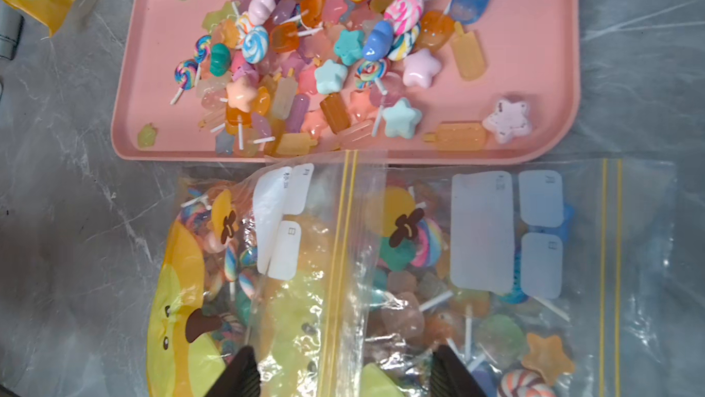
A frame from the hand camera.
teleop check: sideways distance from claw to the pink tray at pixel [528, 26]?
Right by 10.4 centimetres.
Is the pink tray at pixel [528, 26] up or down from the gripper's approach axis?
Up.
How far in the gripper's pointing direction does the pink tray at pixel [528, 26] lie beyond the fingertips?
14.9 centimetres.
